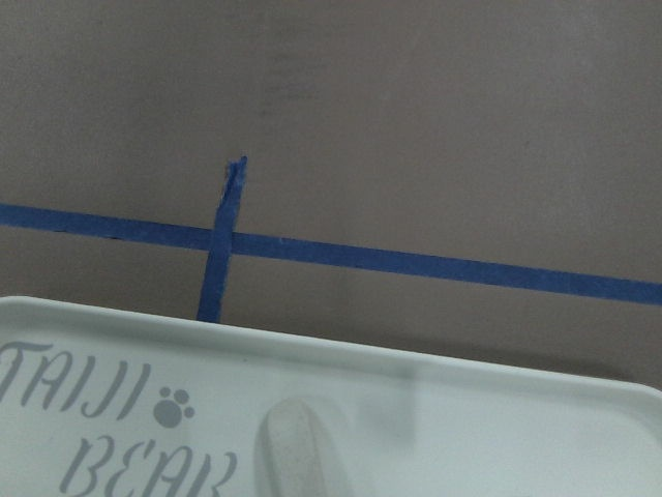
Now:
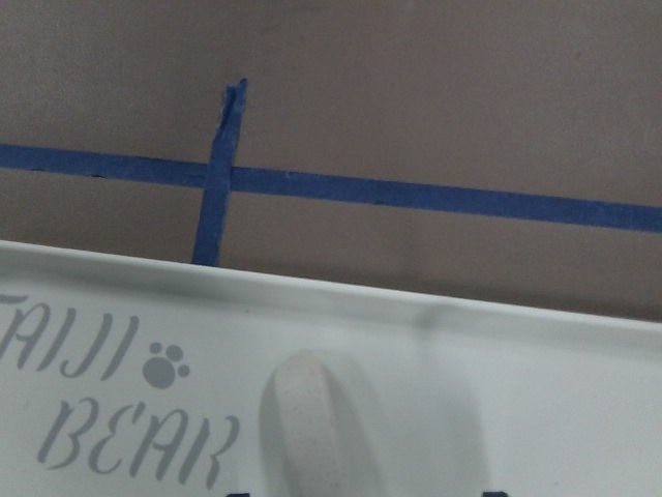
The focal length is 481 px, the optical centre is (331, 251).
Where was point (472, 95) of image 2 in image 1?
[438, 176]
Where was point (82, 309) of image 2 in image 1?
[100, 356]
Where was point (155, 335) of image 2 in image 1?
[165, 381]
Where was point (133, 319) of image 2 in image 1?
[146, 366]
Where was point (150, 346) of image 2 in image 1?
[160, 390]
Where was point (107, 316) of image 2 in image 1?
[122, 363]
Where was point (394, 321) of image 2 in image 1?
[370, 370]
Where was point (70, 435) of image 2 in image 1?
[89, 468]
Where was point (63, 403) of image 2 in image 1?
[83, 440]
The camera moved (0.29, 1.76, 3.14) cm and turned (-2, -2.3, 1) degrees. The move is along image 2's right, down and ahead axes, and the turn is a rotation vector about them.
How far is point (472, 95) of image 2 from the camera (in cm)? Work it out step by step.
Same point in image 1: (438, 176)
Lens distortion: small
Without the rotation = (438, 176) rotated by (2, 2.3, -1) degrees = (458, 156)
Shift in y = 156 - 95 = 61 px
Pixels from centre = 156 - 251 = -95 px
Depth = (focal length * move down - pixels from centre * move ahead) / shift = (481 * 1.76 - (-95) * 3.14) / 61 = (846.56 - (-298.3)) / 61 = 1144.86 / 61 = 18.8 cm
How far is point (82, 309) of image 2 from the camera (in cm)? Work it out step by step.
Same point in image 1: (100, 356)
Lens distortion: small
Without the rotation = (100, 356) rotated by (2, 2.3, -1) degrees = (127, 341)
Shift in x = 127 - 82 = 45 px
Pixels from centre = 127 - 331 = -204 px
Depth = (focal length * move right - pixels from centre * move ahead) / shift = (481 * 0.29 - (-204) * 3.14) / 45 = (139.49 - (-640.56)) / 45 = 780.05 / 45 = 17.3 cm
